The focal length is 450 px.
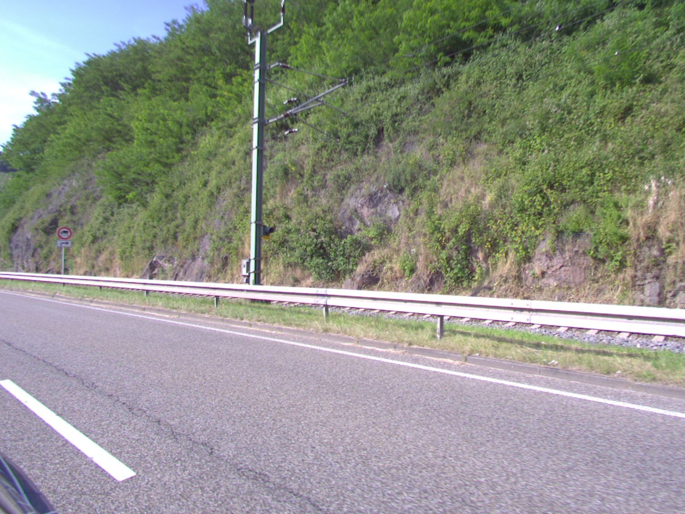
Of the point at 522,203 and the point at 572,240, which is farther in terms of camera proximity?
the point at 522,203

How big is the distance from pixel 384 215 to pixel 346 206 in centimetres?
211

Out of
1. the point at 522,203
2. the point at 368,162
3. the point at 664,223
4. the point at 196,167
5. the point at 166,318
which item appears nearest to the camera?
the point at 166,318

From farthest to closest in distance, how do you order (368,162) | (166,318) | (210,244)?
(210,244)
(368,162)
(166,318)

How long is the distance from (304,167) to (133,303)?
13521 mm

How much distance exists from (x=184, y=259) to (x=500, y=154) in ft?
70.3

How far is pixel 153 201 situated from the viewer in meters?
34.6

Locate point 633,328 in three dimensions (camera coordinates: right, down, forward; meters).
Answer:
(3.38, 0.81, 5.05)

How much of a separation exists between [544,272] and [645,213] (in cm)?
343

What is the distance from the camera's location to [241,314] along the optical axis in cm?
1002

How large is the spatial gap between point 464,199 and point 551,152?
11.6ft

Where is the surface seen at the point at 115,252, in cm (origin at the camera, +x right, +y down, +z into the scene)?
(-1820, -35, 3734)

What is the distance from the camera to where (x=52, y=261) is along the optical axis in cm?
4516

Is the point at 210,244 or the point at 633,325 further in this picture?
the point at 210,244

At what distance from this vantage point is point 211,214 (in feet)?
98.4

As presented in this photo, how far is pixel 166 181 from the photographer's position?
111ft

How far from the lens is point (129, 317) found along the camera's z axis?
1182cm

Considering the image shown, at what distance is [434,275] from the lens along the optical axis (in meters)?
18.1

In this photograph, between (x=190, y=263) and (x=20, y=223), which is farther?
(x=20, y=223)

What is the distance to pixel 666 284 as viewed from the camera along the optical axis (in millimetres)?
11910

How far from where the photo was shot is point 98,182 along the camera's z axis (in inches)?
1774

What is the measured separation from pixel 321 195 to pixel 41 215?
40508mm

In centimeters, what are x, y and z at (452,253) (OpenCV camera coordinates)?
(439, -13, 1760)
